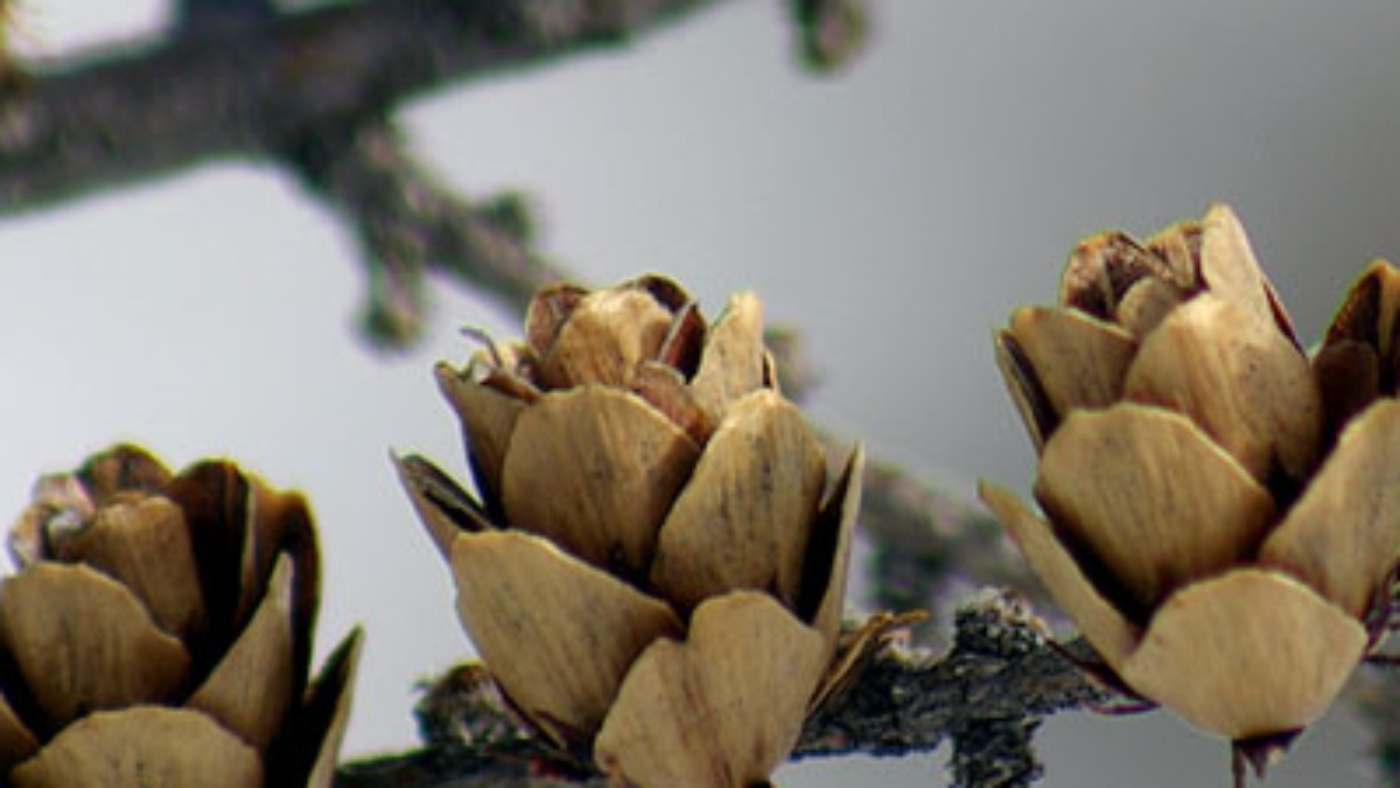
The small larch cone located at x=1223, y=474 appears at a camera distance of 11.0 cm.
